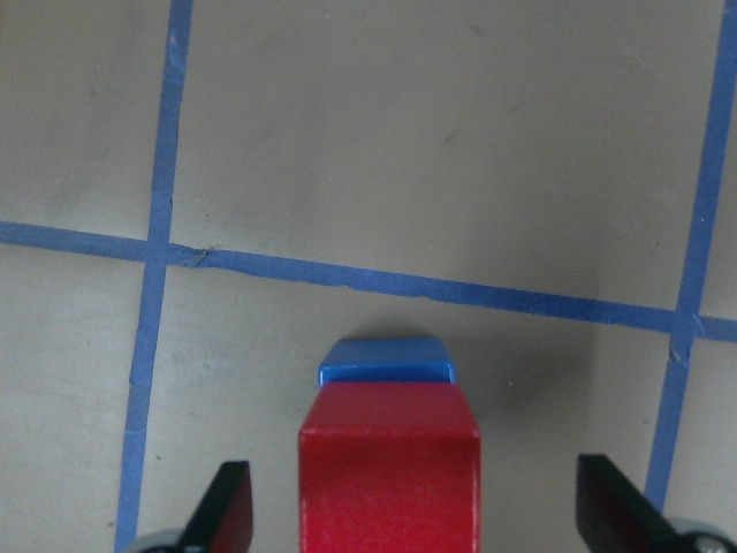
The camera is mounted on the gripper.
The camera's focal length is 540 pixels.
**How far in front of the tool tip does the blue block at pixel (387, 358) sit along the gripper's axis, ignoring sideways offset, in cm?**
About 4.5 cm

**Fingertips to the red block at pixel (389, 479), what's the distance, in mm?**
About 14 mm

